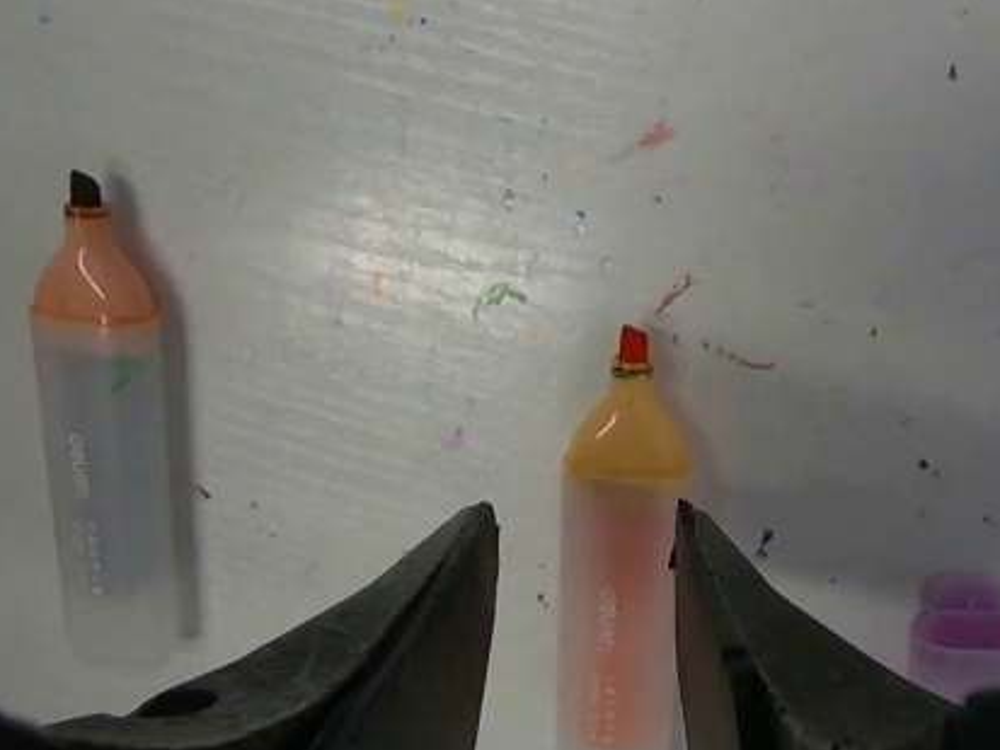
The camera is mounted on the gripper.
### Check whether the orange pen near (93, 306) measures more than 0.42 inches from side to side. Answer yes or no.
Yes.

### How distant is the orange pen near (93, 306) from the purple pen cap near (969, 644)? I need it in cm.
17.0 centimetres.

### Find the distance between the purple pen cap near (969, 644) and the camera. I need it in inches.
6.8 inches.

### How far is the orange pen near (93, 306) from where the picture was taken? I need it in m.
0.171 metres.

